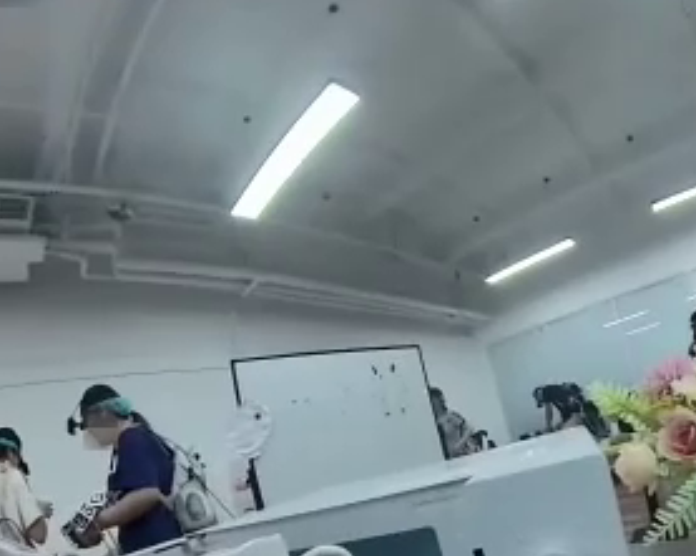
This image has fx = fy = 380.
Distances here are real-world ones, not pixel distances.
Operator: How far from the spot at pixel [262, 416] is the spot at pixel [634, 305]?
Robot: 4.508 m
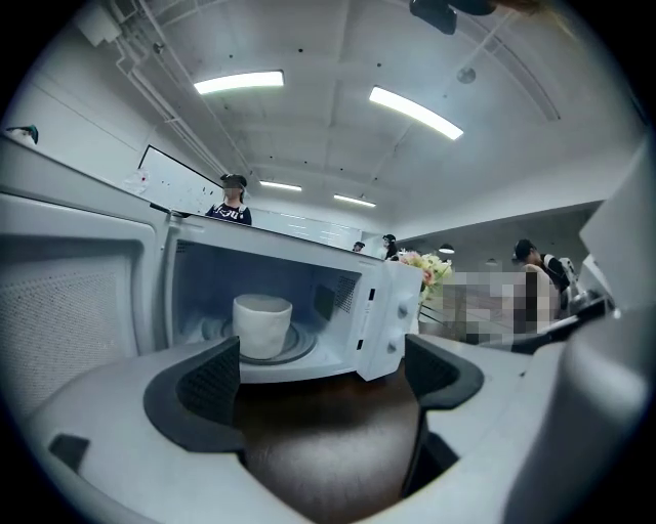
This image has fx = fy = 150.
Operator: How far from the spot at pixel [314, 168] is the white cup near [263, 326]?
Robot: 5.099 m
